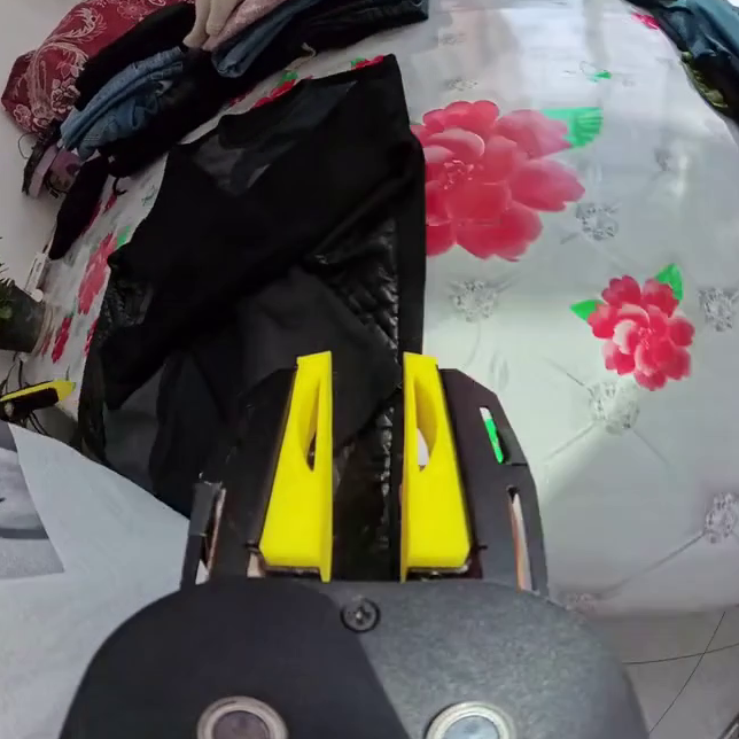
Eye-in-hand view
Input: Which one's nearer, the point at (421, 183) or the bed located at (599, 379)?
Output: the bed located at (599, 379)
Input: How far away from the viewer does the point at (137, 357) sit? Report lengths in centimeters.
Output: about 38.3 cm
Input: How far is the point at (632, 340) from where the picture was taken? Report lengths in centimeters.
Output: about 20.6 cm
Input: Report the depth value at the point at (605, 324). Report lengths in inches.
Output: about 8.5 in
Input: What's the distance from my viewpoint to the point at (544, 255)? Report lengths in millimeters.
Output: about 246 mm
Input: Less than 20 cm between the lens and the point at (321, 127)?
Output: no
